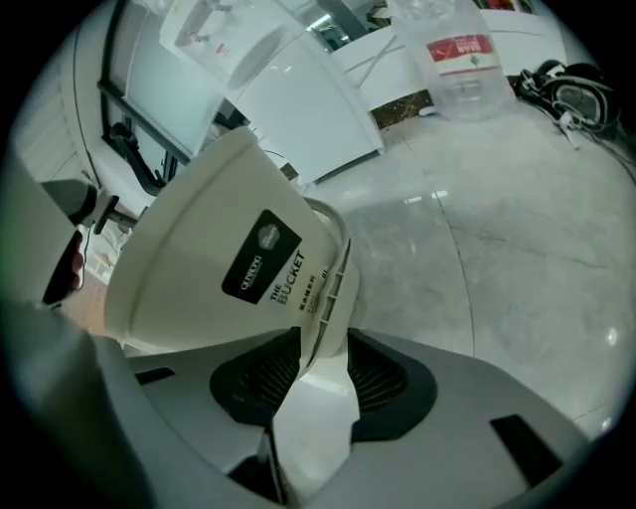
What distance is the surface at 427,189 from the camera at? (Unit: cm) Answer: 23.7 centimetres or so.
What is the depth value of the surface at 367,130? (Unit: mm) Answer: It's 341 millimetres away.
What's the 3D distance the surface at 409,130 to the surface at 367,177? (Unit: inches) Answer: It comes to 11.1 inches.
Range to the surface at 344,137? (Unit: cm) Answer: That's 37.2 centimetres.
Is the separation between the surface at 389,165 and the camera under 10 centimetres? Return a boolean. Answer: False
